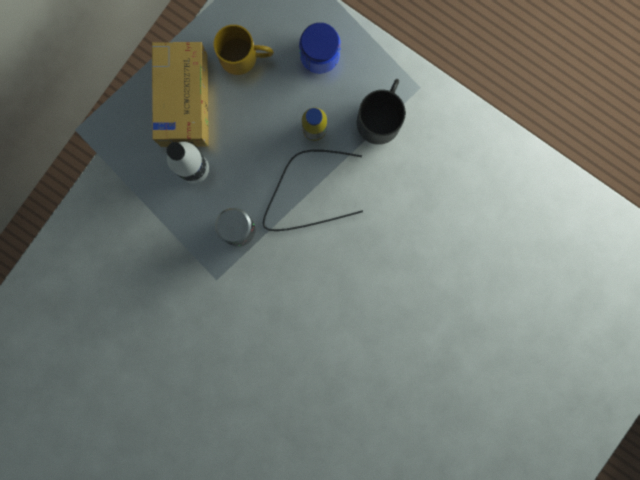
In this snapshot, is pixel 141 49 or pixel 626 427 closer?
pixel 626 427

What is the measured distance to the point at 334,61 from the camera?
173.7 cm

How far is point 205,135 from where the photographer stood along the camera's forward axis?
1.740 metres

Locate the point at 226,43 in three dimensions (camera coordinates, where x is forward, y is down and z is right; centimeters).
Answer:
(179.2, -38.8, -18.5)

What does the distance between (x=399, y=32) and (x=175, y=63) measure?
1.028 metres

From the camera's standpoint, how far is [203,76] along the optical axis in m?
1.723

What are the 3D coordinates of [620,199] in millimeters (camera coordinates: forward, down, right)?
(1781, -79, 589)

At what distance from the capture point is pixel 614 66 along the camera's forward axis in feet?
8.392

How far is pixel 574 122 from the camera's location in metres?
2.550

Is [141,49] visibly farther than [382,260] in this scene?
Yes

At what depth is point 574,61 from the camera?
2.559 m

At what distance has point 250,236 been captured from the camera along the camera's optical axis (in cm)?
170.7

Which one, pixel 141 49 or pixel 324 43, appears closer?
pixel 324 43

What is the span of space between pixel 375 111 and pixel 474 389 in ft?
1.888

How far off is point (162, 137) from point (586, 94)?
4.497 ft

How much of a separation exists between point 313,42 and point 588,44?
1173mm

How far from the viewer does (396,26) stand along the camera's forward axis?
256.3cm
